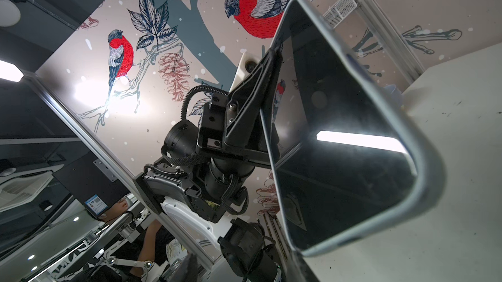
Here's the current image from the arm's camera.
[request] Is the phone at (339, 134) left or right of the robot hand? Answer in JSON.
[reply] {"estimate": "right"}
[request] Along the gripper's pointing direction, how far is the fingertip plane from the phone at (339, 134)? Answer in inches. Answer in JSON.
[reply] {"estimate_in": 0.2}
[request] Along the hand's up/down axis, how far is the phone at (339, 134) from the gripper's pointing line? Answer in inches. Answer in JSON. Count up as positive.
[reply] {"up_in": 2.4}
